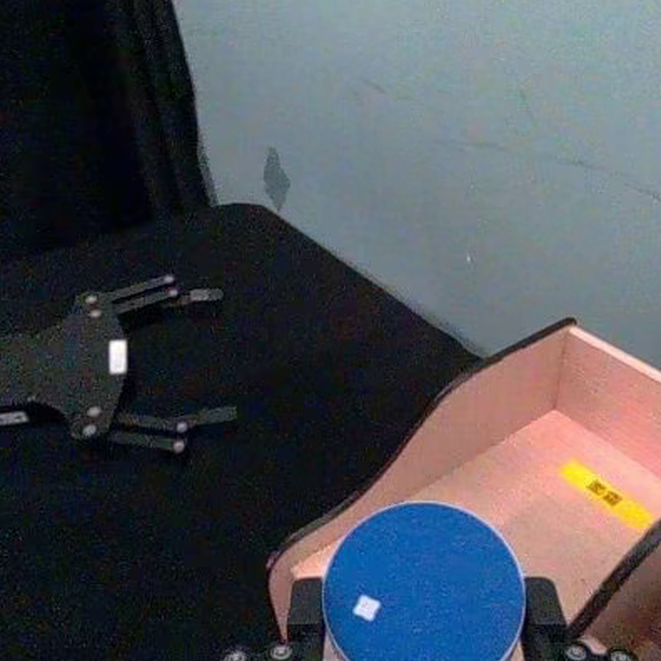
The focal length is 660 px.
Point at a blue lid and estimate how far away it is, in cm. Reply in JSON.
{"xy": [424, 585], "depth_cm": 15.2}
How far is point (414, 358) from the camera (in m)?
0.55
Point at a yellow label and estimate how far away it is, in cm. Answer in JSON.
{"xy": [621, 506], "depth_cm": 31.0}
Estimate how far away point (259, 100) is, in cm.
71.3
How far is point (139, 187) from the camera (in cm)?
88.4
